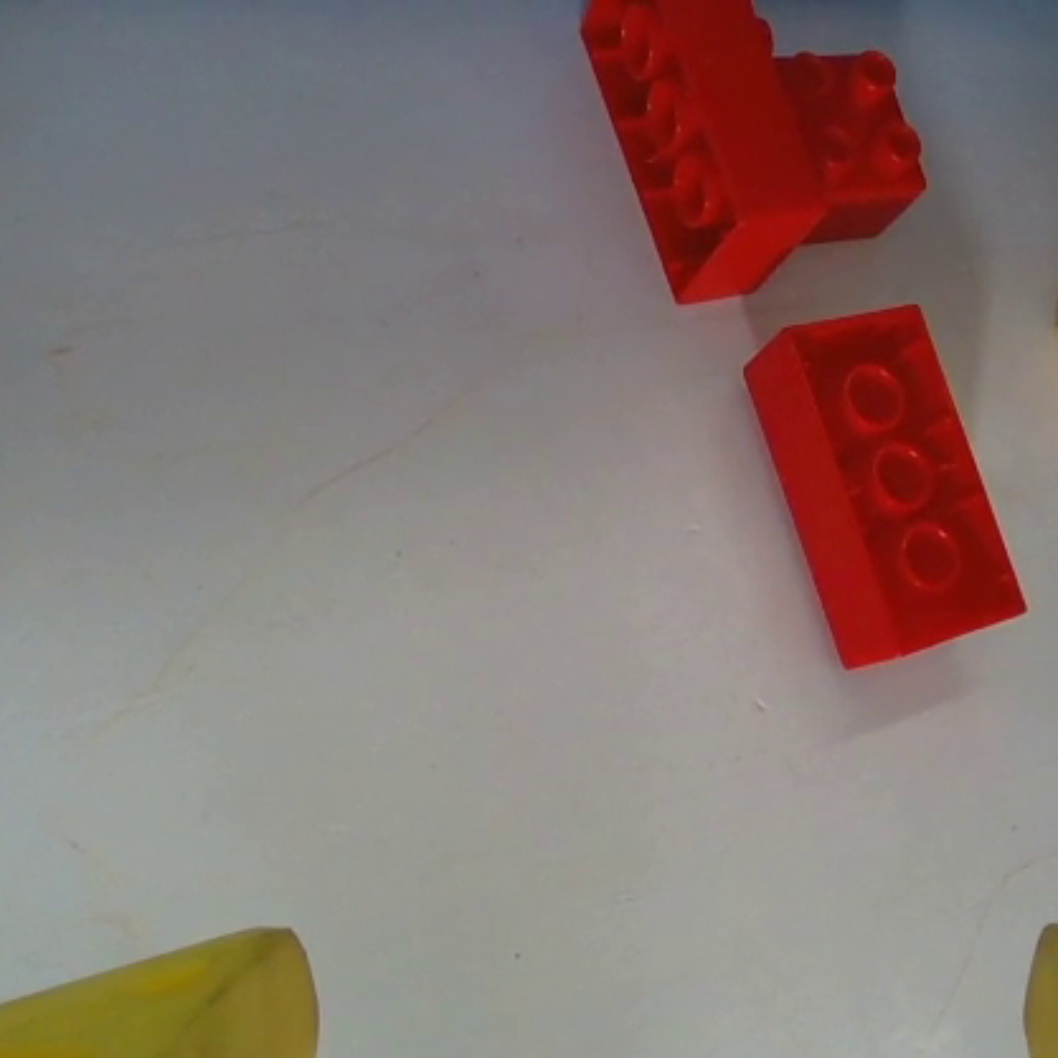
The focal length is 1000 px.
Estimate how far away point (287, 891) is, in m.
0.16
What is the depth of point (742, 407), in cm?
20.2
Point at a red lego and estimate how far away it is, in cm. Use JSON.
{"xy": [851, 394], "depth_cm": 18.6}
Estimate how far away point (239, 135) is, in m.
0.18
